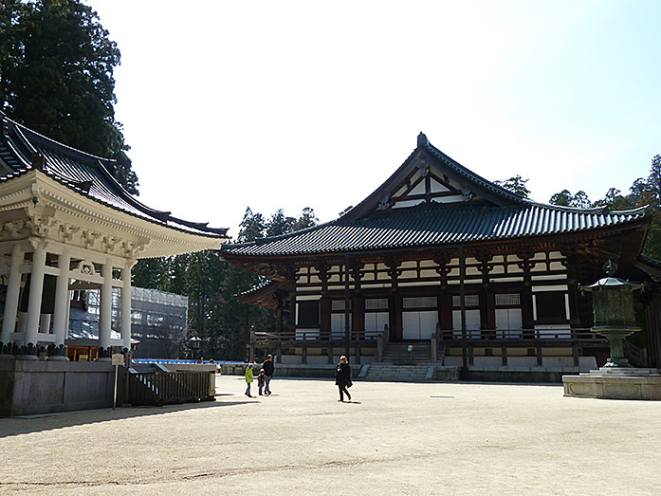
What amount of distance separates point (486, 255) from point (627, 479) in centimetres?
2182

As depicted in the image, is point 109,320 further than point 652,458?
Yes

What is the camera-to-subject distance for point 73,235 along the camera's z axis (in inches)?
522

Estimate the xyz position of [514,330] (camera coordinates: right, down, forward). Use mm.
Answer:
(8072, 3620, 23938)

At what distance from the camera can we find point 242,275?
61.5m

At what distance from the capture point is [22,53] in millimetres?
31094

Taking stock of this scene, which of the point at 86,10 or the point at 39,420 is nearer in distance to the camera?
the point at 39,420

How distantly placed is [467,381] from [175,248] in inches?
539

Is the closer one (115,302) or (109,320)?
(109,320)

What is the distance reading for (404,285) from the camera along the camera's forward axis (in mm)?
28875

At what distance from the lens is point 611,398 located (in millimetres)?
14359

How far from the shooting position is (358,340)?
2709 centimetres

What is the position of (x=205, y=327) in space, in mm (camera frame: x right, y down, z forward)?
(-14556, 9263, 63438)

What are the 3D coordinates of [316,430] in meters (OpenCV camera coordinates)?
(-0.23, 2.96, 8.88)

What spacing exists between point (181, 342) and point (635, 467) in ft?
169

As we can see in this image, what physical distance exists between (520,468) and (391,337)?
22.9m

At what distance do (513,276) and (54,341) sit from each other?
20.8 m

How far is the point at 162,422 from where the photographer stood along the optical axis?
994 centimetres

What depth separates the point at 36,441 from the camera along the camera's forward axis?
25.6 feet

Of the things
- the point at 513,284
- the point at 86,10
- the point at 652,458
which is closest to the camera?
the point at 652,458

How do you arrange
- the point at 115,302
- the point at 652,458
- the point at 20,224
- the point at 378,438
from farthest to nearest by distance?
the point at 115,302 → the point at 20,224 → the point at 378,438 → the point at 652,458

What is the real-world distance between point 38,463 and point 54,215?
728 cm

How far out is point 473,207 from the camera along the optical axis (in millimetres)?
29375
